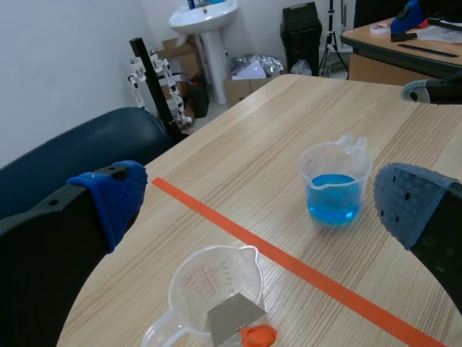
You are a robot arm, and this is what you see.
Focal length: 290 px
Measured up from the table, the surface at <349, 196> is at 0.060 metres.
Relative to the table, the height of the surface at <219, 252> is 0.080 metres.
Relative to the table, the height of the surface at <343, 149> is 0.077 metres.
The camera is 0.324 metres above the table.
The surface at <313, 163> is 0.061 metres above the table.
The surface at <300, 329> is 0.000 metres above the table.
